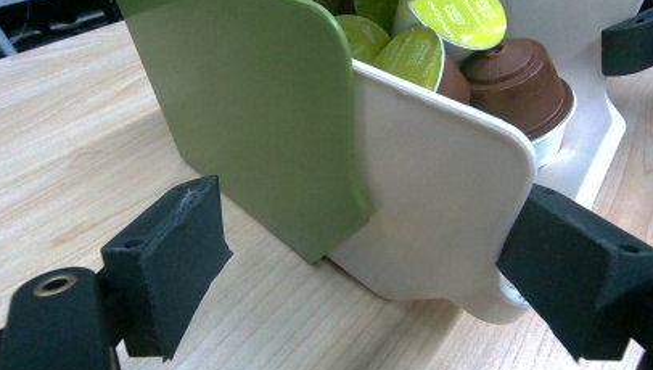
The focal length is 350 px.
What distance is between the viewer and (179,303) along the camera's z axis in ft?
0.249

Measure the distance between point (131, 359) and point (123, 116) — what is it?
18.4cm

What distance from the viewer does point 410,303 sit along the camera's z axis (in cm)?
16.6

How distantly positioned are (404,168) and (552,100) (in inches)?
3.86

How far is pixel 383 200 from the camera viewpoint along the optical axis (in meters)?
0.099

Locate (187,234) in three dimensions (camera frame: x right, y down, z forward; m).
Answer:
(-0.031, 0.011, 0.078)

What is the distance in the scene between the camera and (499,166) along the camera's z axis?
2.77 inches

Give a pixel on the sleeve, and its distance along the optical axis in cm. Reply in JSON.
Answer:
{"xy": [261, 98], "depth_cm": 12.2}

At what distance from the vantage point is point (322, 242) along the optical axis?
154 mm

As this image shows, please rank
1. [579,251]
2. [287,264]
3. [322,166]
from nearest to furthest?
[579,251]
[322,166]
[287,264]

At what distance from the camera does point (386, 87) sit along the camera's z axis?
0.075m

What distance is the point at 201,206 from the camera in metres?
0.085

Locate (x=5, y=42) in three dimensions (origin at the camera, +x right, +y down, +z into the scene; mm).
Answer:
(-1213, -538, 1318)

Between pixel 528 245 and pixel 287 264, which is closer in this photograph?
pixel 528 245

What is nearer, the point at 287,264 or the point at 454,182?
the point at 454,182

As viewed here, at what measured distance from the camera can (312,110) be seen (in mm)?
106

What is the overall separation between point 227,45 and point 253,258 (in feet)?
0.352

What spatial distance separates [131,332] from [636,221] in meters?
0.254
